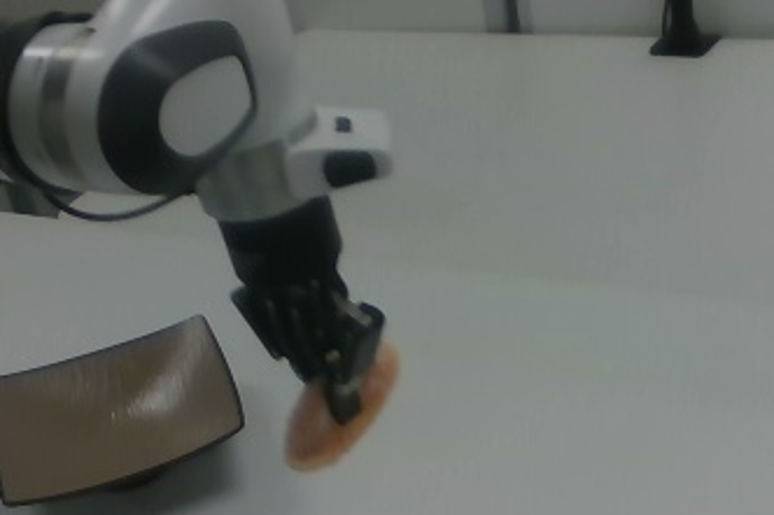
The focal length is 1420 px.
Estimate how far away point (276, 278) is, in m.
0.903
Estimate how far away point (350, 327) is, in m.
0.912
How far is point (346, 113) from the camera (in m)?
0.900
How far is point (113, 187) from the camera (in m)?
0.783
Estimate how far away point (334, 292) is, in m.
0.923
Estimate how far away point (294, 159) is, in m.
0.858
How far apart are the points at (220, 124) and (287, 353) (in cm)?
23.5
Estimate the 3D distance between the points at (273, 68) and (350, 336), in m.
0.180
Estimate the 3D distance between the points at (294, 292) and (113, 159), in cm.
20.5
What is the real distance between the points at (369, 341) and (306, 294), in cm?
5.2
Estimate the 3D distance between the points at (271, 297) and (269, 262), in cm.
5.7
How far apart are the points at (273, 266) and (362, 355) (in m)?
0.086
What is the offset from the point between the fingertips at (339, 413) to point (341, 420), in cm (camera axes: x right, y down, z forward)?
0.2, 0.4, -1.9
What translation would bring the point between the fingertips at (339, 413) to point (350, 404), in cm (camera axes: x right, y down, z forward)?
0.9, -0.8, -2.6
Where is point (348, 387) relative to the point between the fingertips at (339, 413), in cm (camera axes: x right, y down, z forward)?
0.7, -1.9, -2.7
